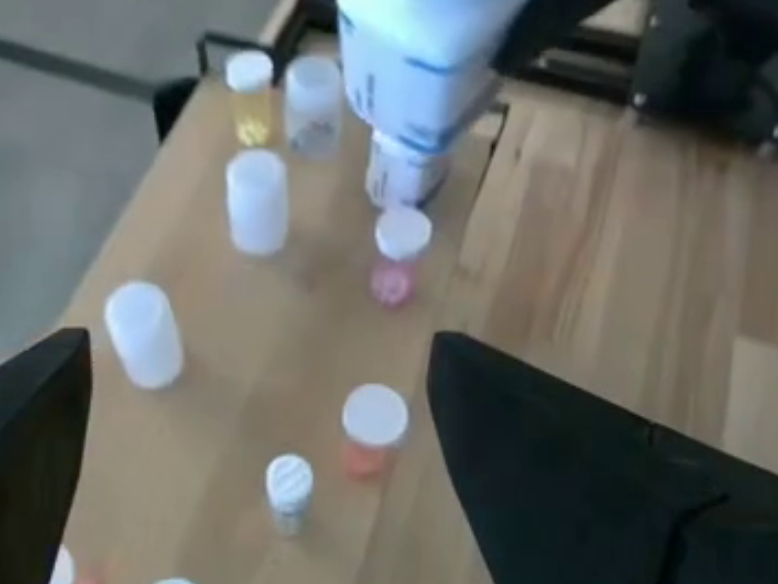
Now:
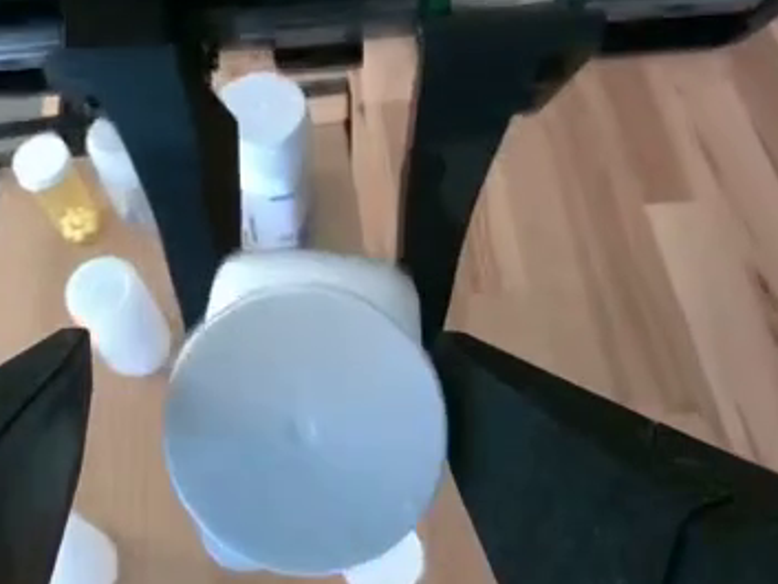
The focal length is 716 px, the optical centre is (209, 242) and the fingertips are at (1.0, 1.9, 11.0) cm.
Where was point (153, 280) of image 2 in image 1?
[291, 195]
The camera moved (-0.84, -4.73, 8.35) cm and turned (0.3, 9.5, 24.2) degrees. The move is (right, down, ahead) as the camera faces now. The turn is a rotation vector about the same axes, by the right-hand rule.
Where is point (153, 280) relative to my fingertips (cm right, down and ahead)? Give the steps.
Same point in image 1: (291, 195)
Lens distortion: small
Without the rotation = (291, 195) rotated by (-0.3, -9.5, -24.2) degrees = (150, 194)
Parallax in y = 194 − 280 = -86 px
Pixels from centre = 194 − 242 = -48 px
Depth = (focal length × move down − pixels from centre × move ahead) ÷ parallax = (716 × (-4.73) − (-48) × 8.35) ÷ (-86) = (-3386.68 − (-400.8)) ÷ (-86) = -2985.88 ÷ (-86) = 34.7 cm
Right of the camera = (x − centre x) × depth ÷ focal length = (153 − 209) × 34.7 ÷ 716 = -2.7 cm
Down from the camera = (y − centre y) × depth ÷ focal length = (280 − 242) × 34.7 ÷ 716 = 1.8 cm
Offset = (right, down, depth) − fingertips = (-2.7, 1.8, 34.7) − (1.0, 1.9, 11.0) = (-3.7, -0.1, 23.7) cm
Would the fingertips close on that exact spot? no
